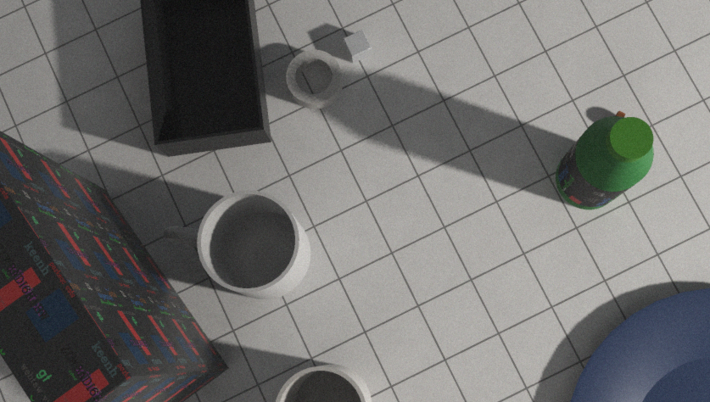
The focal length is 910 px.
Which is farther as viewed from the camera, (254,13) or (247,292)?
(254,13)

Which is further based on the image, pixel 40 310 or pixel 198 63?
pixel 198 63

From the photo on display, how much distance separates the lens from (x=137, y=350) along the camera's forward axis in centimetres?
53.5

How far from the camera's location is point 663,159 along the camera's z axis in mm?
781

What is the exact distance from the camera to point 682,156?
0.78 metres

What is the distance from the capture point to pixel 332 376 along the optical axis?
0.76m

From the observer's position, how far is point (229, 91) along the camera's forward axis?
80.6 centimetres

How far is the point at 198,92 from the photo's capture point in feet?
2.65

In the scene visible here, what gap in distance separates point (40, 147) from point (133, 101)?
0.301 feet

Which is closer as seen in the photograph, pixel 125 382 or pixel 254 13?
pixel 125 382

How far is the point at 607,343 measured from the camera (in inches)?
29.22

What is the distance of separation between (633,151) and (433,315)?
227mm

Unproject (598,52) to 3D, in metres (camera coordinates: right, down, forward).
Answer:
(0.214, -0.131, 0.800)

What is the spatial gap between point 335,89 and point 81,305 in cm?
35.4

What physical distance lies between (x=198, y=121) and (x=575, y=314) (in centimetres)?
36.5

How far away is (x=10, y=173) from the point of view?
54.1cm

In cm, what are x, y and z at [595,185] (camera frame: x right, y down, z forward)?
(18.1, -1.2, 68.5)
